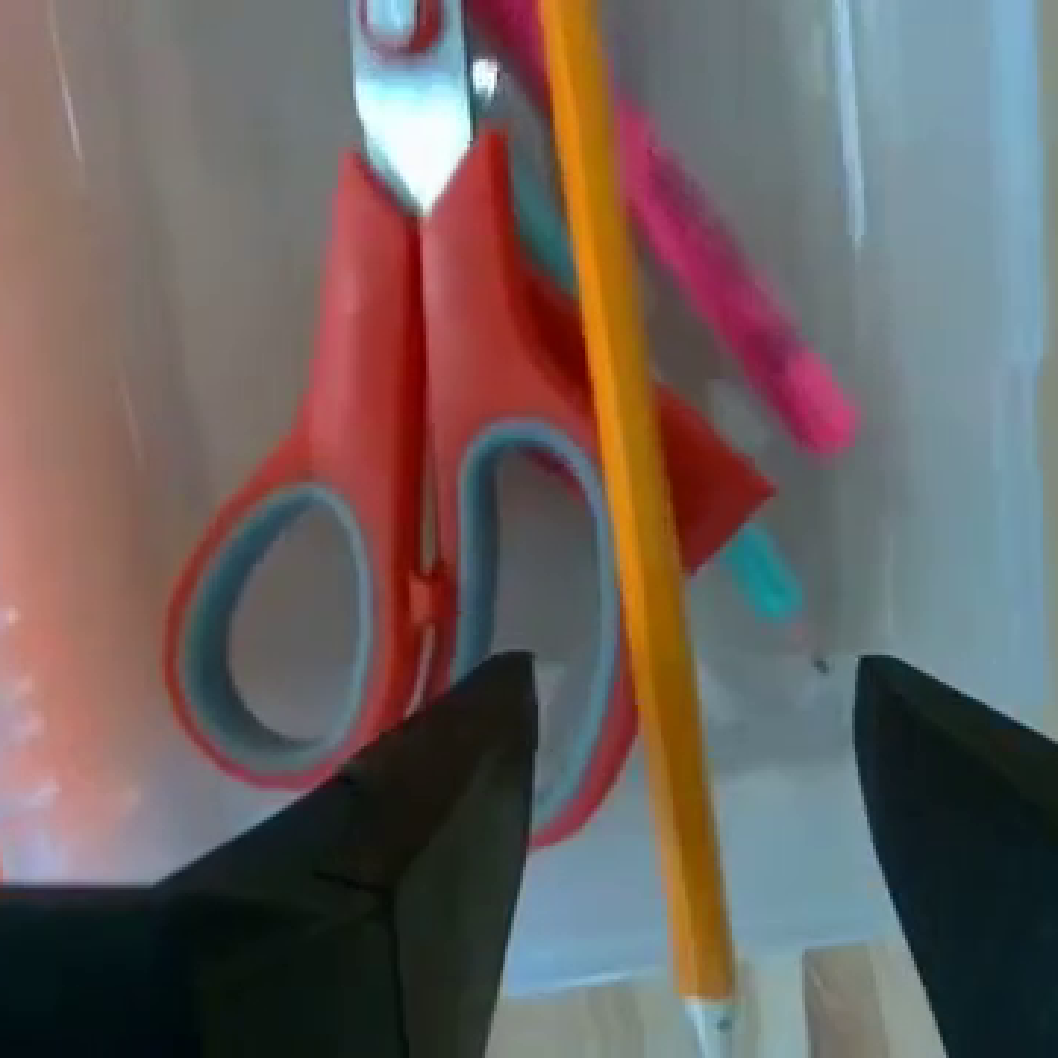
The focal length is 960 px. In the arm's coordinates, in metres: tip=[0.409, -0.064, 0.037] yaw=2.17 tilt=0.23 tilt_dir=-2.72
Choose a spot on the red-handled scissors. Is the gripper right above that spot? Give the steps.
Red-handled scissors: at (418, 501)
Where the gripper would land: (714, 703)
Gap right in the image ~ -0.037 m
Gap up in the image ~ 0.022 m
Image right, in the arm's axes = (cos(yaw), sin(yaw)) = (cos(2.17), sin(2.17)) = (-0.564, 0.826)
Image up, in the arm's axes = (-sin(yaw), cos(yaw)) = (-0.826, -0.564)
Move = gap right * image right + gap up * image up = -0.037 * (-0.564, 0.826) + 0.022 * (-0.826, -0.564) = (0.003, -0.043) m
Goal = tip + move = (0.409, -0.064) + (0.003, -0.043) = (0.412, -0.107) m
Distance to move = sqrt(0.003**2 + (-0.043)**2) = 0.043 m
Lined up (within 0.02 m)? 0.043 >= 0.02, so no
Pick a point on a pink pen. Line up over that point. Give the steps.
Pink pen: at (695, 248)
Where the gripper would land: (714, 703)
Gap right in the image ~ 0.002 m
Gap up in the image ~ 0.057 m
Image right, in the arm's axes = (cos(yaw), sin(yaw)) = (cos(2.17), sin(2.17)) = (-0.564, 0.826)
Image up, in the arm's axes = (-sin(yaw), cos(yaw)) = (-0.826, -0.564)
Move = gap right * image right + gap up * image up = 0.002 * (-0.564, 0.826) + 0.057 * (-0.826, -0.564) = (-0.048, -0.030) m
Goal = tip + move = (0.409, -0.064) + (-0.048, -0.030) = (0.361, -0.094) m
Distance to move = sqrt((-0.048)**2 + (-0.030)**2) = 0.057 m
Lined up to begin with (within 0.02 m)? 0.057 >= 0.02, so no
